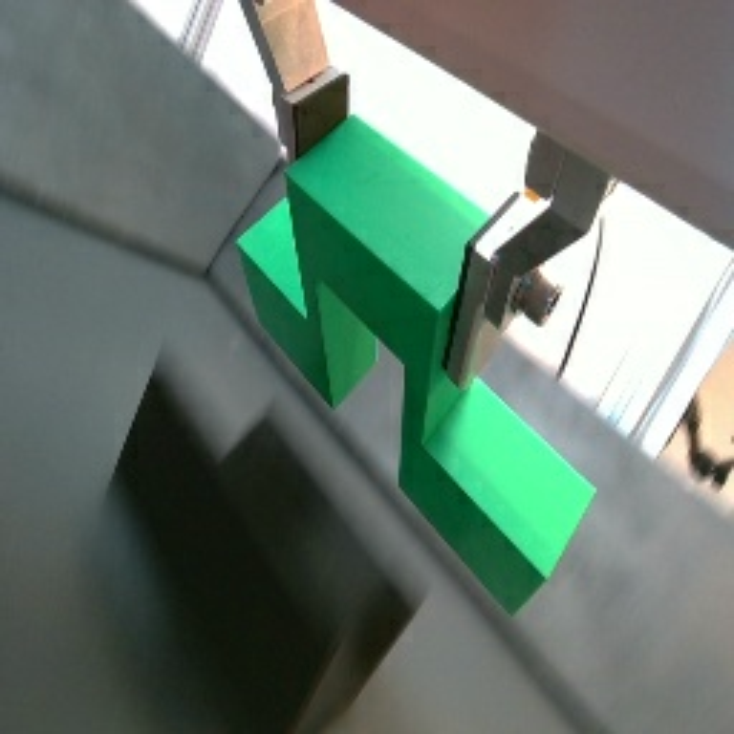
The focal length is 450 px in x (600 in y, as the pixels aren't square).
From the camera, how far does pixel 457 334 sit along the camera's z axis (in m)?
0.121

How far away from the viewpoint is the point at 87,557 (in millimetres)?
167

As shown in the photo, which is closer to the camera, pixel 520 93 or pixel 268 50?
pixel 520 93

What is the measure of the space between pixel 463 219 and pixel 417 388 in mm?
41

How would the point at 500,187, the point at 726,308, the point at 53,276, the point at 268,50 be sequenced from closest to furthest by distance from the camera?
1. the point at 268,50
2. the point at 53,276
3. the point at 726,308
4. the point at 500,187

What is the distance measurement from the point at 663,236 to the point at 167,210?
544 millimetres

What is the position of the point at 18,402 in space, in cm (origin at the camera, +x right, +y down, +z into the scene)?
(-15.5, 1.1, 20.3)

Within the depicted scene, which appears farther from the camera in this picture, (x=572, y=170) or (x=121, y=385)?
(x=121, y=385)

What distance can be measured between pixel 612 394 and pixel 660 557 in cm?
17.7

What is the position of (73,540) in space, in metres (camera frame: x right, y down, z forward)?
(-0.108, 0.048, 0.169)

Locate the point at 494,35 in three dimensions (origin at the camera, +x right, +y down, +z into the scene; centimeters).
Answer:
(2.1, -3.8, 6.7)

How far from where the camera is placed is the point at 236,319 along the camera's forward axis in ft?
1.639

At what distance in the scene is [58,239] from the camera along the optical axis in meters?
0.362

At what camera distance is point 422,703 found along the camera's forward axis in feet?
0.730

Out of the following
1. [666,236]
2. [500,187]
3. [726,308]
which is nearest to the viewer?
[726,308]

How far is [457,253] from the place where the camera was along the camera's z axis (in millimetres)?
123

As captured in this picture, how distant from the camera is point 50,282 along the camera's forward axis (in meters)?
0.303

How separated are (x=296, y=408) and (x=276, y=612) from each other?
0.266m

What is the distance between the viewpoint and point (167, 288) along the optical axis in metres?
0.437

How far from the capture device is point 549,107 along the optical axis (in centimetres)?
6.6

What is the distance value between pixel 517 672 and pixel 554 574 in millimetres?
72

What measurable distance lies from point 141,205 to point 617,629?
0.514m

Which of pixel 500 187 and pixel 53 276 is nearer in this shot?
pixel 53 276
